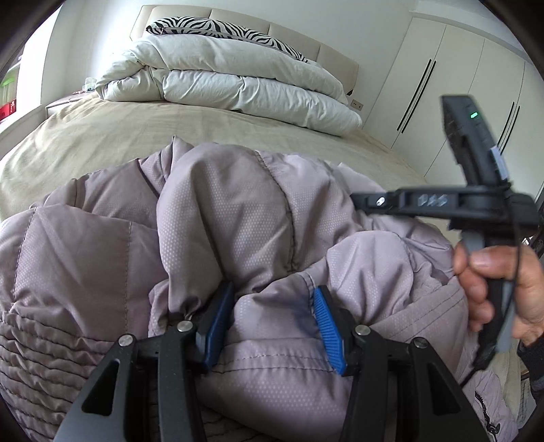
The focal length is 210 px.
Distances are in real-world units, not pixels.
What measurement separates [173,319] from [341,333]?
77mm

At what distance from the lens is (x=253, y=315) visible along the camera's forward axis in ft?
0.294

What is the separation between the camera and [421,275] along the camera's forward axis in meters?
0.120

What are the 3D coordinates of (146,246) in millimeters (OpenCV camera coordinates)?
(-76, 7, 108)

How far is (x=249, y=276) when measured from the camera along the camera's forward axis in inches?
4.36

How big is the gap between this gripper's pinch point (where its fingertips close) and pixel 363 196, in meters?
0.103

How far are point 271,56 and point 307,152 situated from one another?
1.265 ft

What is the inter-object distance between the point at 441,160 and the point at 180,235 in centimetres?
206.0

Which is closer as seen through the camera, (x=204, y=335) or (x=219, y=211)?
(x=204, y=335)

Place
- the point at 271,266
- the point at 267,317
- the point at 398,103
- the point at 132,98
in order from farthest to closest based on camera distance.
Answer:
the point at 398,103 → the point at 132,98 → the point at 271,266 → the point at 267,317

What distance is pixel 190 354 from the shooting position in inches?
2.44

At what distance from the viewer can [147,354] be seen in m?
0.057

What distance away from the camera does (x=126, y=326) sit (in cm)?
7.9

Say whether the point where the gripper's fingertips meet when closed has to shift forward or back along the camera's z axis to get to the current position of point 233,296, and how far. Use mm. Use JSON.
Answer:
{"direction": "back", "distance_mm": 28}

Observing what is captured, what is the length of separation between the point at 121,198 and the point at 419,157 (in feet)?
7.054

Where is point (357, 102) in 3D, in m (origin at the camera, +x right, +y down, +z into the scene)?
(0.908, -1.412, 1.757)

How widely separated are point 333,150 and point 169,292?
0.574 metres

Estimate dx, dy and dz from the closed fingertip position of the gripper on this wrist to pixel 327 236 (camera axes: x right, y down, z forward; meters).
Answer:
(0.038, -0.034, 0.007)

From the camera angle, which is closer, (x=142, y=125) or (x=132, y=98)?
(x=142, y=125)

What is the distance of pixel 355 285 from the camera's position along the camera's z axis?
111mm

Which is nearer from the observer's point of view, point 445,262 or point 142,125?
point 445,262

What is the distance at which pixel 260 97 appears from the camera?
1.781ft

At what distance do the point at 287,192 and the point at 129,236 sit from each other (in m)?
0.106

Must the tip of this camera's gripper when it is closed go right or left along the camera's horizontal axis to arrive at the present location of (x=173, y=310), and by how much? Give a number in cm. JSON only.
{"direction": "left", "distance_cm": 4.6}

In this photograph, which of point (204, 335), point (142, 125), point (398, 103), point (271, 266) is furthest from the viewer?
point (398, 103)

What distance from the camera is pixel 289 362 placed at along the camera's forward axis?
7.0 cm

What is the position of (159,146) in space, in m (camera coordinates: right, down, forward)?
(-0.170, -0.134, 0.261)
